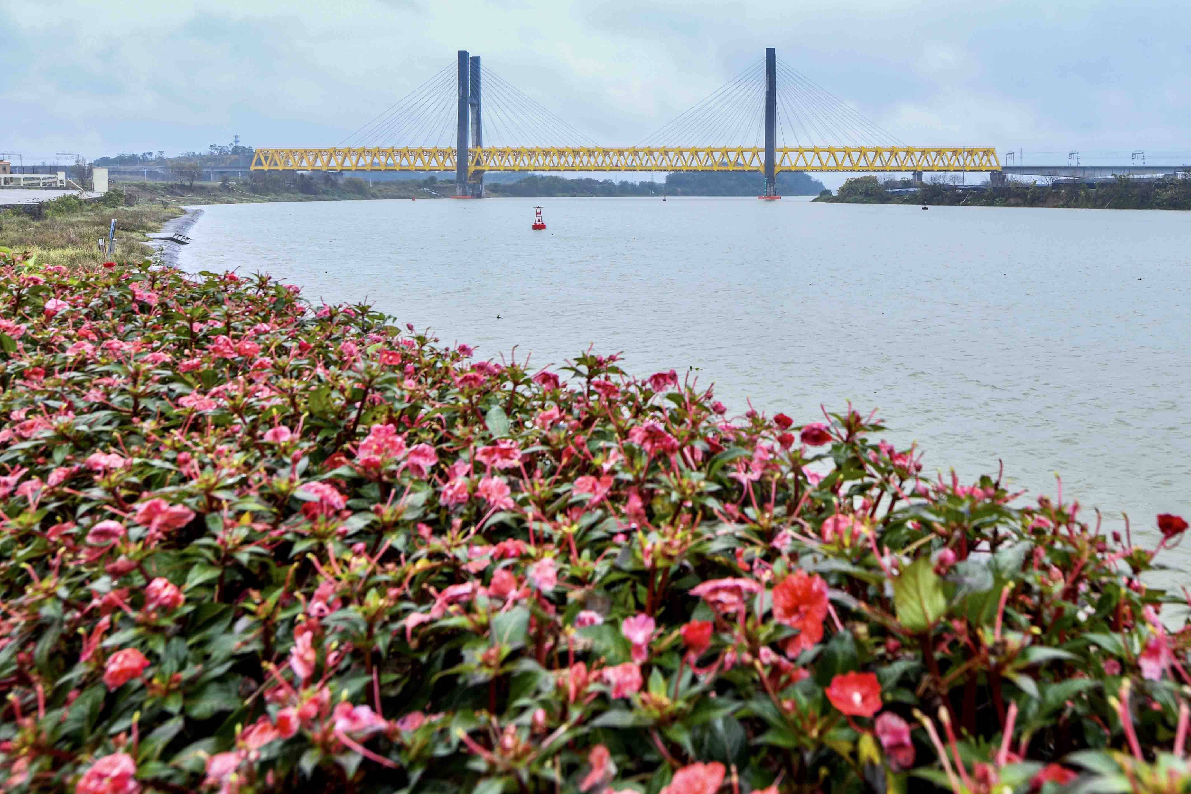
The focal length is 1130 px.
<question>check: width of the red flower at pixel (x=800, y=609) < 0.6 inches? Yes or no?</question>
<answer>no</answer>
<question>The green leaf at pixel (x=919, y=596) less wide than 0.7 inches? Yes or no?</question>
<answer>no</answer>
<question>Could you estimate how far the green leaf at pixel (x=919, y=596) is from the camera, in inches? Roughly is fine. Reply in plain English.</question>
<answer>It's roughly 33 inches from the lens.</answer>
